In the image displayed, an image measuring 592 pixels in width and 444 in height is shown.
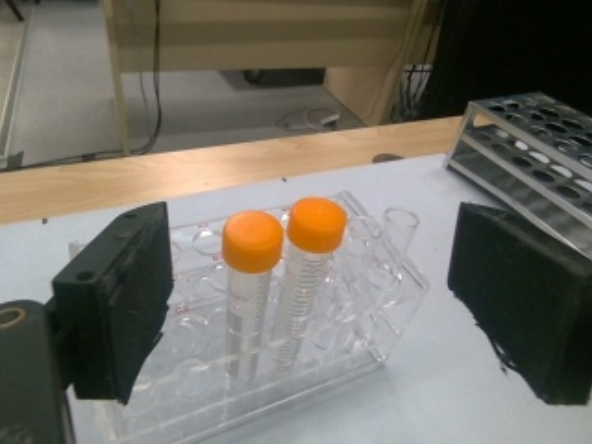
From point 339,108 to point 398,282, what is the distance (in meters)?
2.048

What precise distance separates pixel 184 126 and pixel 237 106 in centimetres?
35.0

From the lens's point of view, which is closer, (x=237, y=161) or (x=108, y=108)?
(x=237, y=161)

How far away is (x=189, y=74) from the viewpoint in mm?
2215

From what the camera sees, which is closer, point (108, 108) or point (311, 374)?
point (311, 374)

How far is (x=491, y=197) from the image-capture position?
1.312 feet

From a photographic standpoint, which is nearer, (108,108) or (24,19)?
(108,108)

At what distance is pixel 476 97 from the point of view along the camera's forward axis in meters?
1.397

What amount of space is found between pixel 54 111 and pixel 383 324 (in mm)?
1949

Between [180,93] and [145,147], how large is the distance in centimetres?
57.0

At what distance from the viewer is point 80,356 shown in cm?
6.6

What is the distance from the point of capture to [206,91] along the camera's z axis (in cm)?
207.6

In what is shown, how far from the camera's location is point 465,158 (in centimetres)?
41.5

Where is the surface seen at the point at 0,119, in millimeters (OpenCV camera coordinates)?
(-1242, -433, 1600)

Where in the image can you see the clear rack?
(341, 354)

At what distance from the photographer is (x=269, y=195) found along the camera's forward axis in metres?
0.352

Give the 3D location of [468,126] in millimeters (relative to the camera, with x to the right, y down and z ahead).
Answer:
(168, -93, 403)

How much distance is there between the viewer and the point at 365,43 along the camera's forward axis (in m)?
1.620
